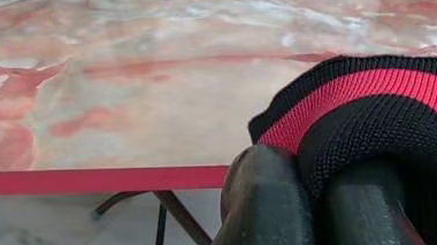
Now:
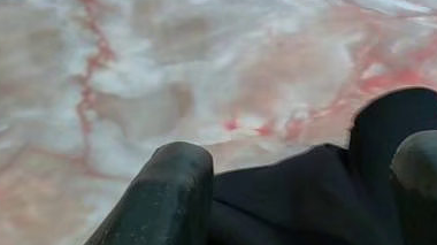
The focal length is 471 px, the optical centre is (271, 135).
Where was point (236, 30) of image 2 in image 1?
out of view
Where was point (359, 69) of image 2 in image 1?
out of view
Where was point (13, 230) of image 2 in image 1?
[53, 25]
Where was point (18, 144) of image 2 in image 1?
[45, 0]
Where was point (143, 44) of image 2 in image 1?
out of view
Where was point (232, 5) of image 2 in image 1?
out of view
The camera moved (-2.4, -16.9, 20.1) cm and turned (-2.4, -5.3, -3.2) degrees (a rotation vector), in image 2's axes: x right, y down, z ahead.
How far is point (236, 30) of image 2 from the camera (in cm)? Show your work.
Match in image 1: out of view, so can't triangulate
Estimated depth ≈ 40.4 cm
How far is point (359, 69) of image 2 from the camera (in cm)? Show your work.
Match in image 1: out of view, so can't triangulate
Estimated depth ≈ 36.0 cm
